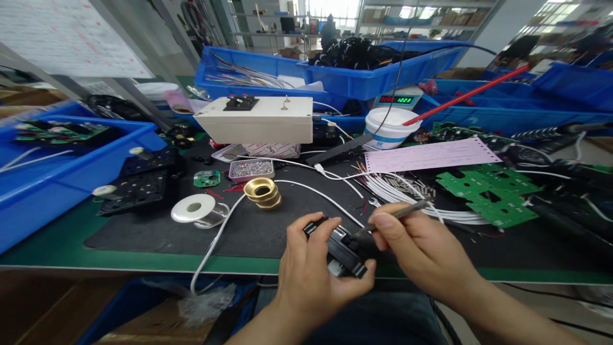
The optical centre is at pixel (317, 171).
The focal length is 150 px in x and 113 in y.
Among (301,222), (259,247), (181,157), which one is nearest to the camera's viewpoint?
(301,222)

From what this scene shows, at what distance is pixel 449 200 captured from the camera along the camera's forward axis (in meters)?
0.31

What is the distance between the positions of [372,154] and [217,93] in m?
0.46

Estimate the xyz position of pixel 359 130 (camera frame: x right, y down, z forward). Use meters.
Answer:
(0.137, -0.176, 0.481)

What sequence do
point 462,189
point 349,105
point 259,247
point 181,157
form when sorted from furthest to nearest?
point 349,105, point 181,157, point 462,189, point 259,247

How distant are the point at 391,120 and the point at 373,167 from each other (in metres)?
0.19

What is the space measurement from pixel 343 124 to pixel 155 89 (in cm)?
58.9

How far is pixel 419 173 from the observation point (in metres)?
0.35

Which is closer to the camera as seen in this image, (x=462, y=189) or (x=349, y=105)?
(x=462, y=189)

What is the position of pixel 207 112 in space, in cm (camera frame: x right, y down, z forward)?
(-18.8, -13.3, 25.4)

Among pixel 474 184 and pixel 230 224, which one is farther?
pixel 474 184

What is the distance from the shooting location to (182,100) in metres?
0.42

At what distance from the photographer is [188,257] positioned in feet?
0.72

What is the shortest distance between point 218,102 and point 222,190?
232mm

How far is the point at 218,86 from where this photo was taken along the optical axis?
36.7 cm

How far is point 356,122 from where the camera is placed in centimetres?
46.2

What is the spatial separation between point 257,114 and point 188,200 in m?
0.22

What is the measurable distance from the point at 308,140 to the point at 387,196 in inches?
8.72

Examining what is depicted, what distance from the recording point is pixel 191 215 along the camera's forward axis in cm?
22.5

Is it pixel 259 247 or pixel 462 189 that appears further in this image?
pixel 462 189

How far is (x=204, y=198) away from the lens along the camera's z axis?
9.34 inches

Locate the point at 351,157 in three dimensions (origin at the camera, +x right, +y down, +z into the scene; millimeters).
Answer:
(93, -50, 402)

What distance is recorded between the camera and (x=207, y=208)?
22.9cm
